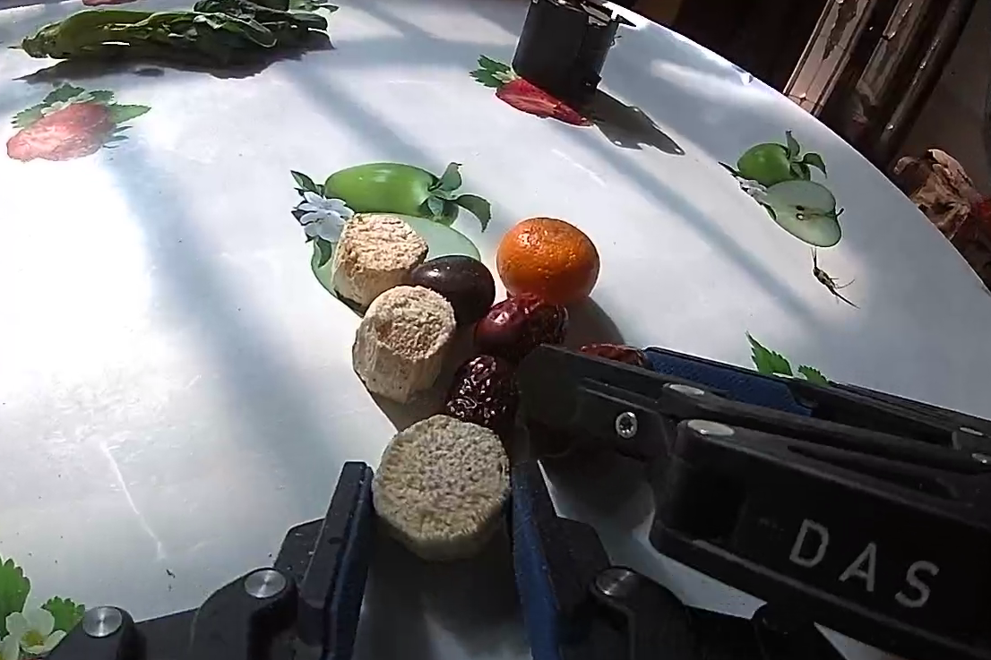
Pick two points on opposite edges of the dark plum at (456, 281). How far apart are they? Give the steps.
True size ≈ 2.2 cm
Edge pixels: (431, 258), (487, 311)
Apparent size = sqrt((487 - 431)^2 + (311 - 258)^2) = 77 px
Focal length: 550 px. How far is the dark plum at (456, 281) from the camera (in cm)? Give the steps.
Depth = focal length * true size / apparent size = 550 * 2.2 / 77 = 15.7 cm
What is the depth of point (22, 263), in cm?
14.6
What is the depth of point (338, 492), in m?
0.107
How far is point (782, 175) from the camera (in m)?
0.297
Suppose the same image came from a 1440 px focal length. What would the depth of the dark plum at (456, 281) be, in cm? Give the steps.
Depth = focal length * true size / apparent size = 1440 * 2.2 / 77 = 41.1 cm
